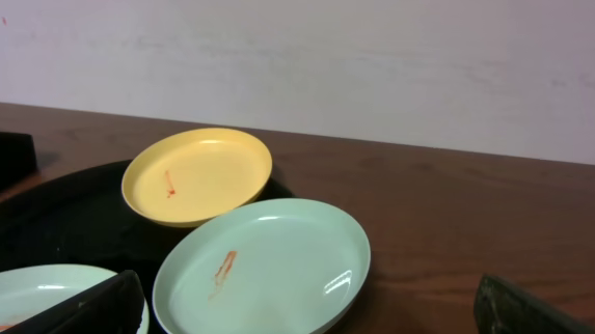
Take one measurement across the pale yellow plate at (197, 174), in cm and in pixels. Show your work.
Actual size ≈ 18.4 cm
Edges: (129, 206), (264, 144)
Size in the image = √((264 − 129)² + (206 − 144)²) = 149 px
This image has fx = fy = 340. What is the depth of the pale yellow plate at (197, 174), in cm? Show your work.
Distance = focal length × actual size / size in the image = 340 × 18.4 / 149 = 42.0 cm
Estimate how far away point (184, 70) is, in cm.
59.7
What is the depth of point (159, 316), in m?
0.255
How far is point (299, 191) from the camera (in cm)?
45.8
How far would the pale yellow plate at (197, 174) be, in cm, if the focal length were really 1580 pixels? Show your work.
Distance = focal length × actual size / size in the image = 1580 × 18.4 / 149 = 195.1 cm
